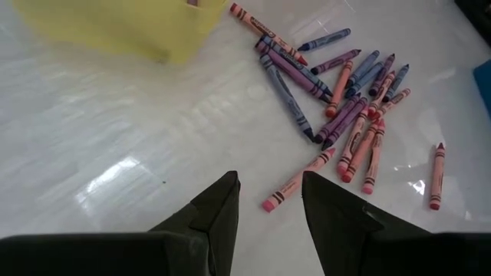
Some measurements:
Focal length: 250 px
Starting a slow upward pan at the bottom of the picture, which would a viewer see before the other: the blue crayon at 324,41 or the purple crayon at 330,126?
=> the purple crayon
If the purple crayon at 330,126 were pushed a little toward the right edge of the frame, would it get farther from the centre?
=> yes
